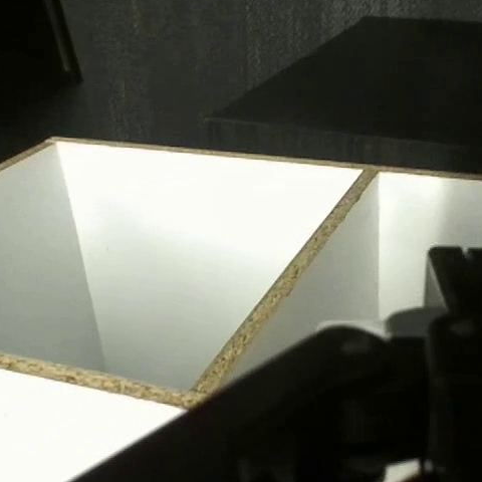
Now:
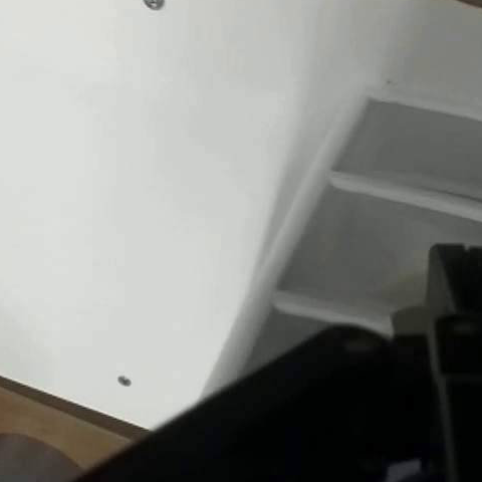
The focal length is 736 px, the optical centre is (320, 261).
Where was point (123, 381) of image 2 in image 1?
out of view
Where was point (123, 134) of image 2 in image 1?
out of view
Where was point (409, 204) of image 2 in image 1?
out of view
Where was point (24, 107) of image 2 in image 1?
out of view
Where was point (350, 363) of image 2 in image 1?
on the gripper
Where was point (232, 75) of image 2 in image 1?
out of view
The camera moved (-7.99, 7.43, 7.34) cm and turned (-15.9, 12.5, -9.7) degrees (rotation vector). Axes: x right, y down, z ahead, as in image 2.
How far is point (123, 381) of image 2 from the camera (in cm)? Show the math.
In image 1: out of view, so can't triangulate
Depth ≈ 40.4 cm
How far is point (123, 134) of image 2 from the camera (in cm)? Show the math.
In image 1: out of view, so can't triangulate
Depth ≈ 29.4 cm
